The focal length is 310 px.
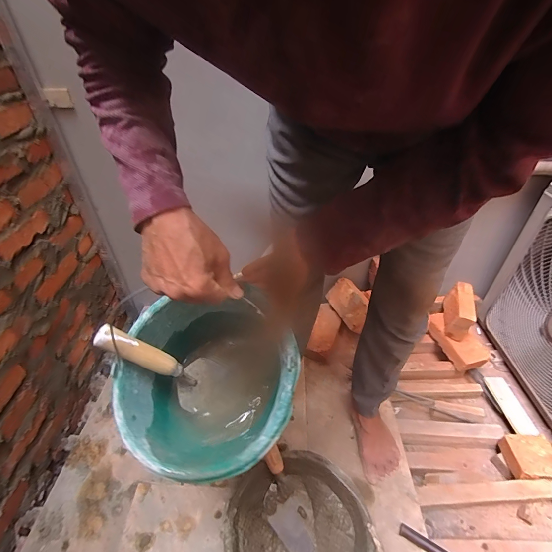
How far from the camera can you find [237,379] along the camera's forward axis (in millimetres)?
542

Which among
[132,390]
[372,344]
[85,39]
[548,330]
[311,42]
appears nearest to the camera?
[311,42]

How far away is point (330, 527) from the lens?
1.853ft

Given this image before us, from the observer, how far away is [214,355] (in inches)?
22.99

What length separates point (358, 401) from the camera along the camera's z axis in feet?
2.479

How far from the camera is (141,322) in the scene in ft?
1.561

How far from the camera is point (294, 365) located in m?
0.423

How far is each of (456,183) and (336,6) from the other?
7.80 inches

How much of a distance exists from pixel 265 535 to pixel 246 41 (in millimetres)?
741

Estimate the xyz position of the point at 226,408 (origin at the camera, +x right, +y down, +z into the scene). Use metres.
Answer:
(-0.081, 0.220, 0.503)

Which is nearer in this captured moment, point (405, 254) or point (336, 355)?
point (405, 254)

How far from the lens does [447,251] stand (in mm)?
483

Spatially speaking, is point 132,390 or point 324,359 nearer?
point 132,390

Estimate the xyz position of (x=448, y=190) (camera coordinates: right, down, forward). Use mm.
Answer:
(172, -85, 308)

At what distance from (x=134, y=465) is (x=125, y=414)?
0.429 metres

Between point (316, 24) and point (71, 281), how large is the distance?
911 millimetres

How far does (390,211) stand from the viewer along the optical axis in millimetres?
355

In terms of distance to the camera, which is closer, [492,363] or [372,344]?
[372,344]

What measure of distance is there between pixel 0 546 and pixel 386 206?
950 millimetres

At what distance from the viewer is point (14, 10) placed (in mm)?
662

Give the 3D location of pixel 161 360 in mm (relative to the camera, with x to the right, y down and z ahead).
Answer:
(-174, 129, 465)

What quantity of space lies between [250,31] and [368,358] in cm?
64.8

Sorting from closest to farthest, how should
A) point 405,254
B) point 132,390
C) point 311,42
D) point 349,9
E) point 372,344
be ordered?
point 349,9 < point 311,42 < point 132,390 < point 405,254 < point 372,344
